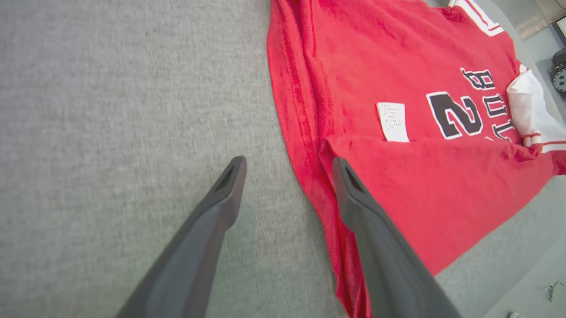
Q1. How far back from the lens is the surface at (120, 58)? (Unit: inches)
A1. 4.1

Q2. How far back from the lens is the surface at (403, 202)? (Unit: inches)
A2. 5.8

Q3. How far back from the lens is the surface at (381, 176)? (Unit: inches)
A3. 5.7

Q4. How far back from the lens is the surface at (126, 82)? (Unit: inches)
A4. 4.1

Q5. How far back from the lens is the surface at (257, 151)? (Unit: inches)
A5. 4.7

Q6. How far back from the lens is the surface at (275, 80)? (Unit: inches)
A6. 5.2

